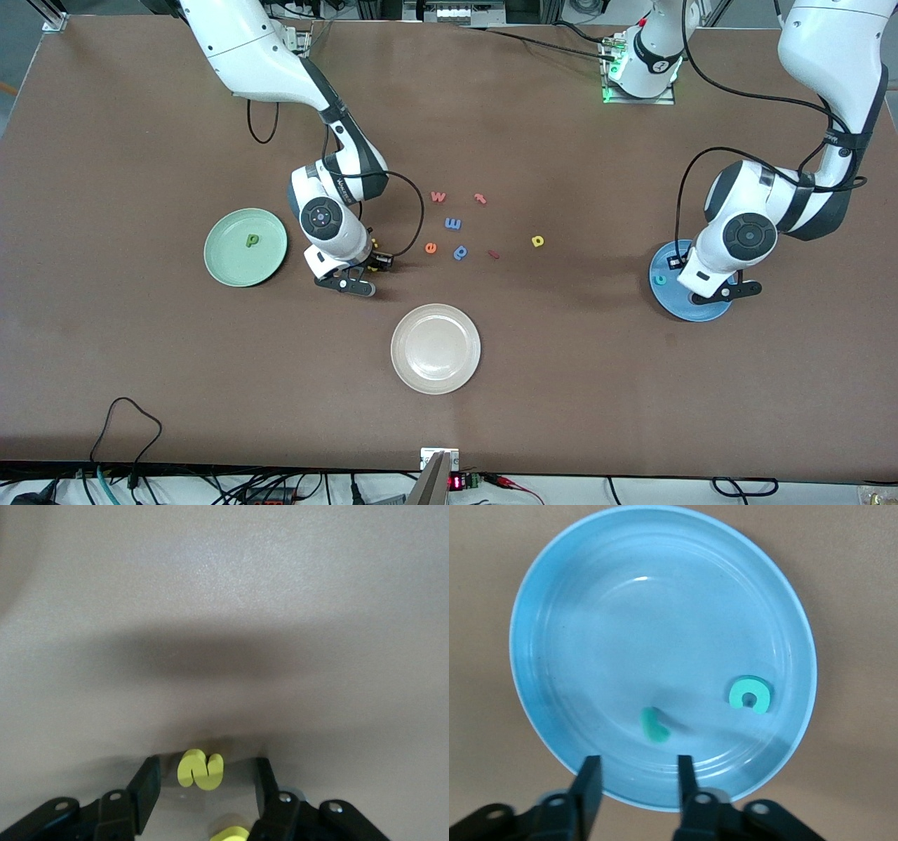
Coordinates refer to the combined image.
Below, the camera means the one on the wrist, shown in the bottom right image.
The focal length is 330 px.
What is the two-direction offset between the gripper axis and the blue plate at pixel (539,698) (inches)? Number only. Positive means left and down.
[+3.1, -0.8]
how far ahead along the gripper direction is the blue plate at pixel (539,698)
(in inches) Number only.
3.0
